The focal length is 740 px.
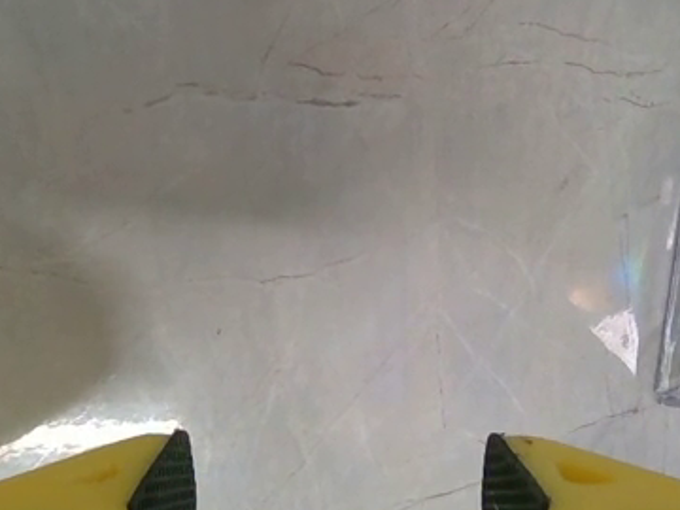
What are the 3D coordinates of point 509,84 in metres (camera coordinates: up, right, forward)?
(0.029, 0.029, 0.125)

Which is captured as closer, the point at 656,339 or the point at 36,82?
the point at 36,82

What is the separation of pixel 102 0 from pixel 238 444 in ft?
0.233

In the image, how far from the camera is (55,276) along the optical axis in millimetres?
94

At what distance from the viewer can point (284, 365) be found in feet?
0.395

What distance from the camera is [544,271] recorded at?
0.149 m

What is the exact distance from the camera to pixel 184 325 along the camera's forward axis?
107 mm

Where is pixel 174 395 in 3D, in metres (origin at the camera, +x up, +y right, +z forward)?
(-0.021, -0.024, 0.111)

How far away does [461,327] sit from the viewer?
141mm

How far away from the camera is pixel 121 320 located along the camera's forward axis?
101 mm

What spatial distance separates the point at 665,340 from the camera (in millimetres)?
185

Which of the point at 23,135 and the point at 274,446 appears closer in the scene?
the point at 23,135

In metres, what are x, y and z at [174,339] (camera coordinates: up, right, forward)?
(-0.012, -0.024, 0.107)

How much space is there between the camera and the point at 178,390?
4.36 inches

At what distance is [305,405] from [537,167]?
6.0 cm

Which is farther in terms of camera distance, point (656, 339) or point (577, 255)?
point (656, 339)

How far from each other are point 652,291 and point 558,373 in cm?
3.2

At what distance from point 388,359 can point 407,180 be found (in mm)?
33

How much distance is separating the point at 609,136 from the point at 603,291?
3.6 cm

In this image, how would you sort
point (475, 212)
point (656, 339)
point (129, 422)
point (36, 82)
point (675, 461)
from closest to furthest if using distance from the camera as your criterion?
1. point (36, 82)
2. point (129, 422)
3. point (475, 212)
4. point (656, 339)
5. point (675, 461)

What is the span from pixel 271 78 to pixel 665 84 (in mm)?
91

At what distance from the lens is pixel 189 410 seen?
4.46 inches

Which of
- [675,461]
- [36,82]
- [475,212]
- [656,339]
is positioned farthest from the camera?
[675,461]
